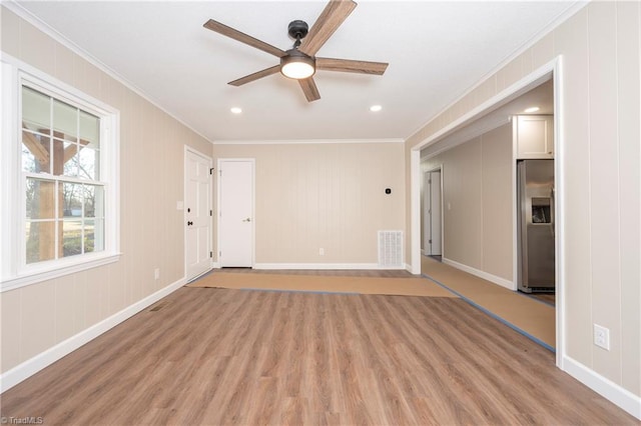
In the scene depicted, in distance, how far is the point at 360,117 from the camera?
3.76 m

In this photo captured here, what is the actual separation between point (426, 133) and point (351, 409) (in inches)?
148

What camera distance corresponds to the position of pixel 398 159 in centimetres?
500

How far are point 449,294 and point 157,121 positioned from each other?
178 inches

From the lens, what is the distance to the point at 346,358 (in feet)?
6.52

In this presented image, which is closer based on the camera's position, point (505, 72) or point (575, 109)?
point (575, 109)

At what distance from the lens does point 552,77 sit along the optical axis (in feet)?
6.40

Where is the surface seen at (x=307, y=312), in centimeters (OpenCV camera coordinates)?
(-14, 113, 289)

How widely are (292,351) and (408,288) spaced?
2.27 meters

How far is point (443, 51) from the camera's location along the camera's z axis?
2191 mm

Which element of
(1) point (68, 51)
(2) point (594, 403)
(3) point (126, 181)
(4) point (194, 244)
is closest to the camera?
(2) point (594, 403)

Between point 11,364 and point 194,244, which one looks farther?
point 194,244

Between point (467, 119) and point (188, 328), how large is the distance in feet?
12.2

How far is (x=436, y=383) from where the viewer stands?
1697 mm

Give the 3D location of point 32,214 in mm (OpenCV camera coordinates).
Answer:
(-2100, 11, 1855)

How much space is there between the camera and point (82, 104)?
226 cm

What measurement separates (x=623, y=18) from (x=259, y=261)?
16.6ft

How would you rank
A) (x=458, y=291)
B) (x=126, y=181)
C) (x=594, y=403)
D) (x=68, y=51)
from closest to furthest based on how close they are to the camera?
1. (x=594, y=403)
2. (x=68, y=51)
3. (x=126, y=181)
4. (x=458, y=291)

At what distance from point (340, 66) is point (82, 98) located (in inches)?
88.7

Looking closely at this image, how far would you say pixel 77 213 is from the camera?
2258 millimetres

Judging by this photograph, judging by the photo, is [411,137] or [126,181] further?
[411,137]

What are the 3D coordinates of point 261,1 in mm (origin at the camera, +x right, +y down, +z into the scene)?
(-380, -1373, 1649)

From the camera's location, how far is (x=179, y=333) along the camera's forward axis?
7.88 ft
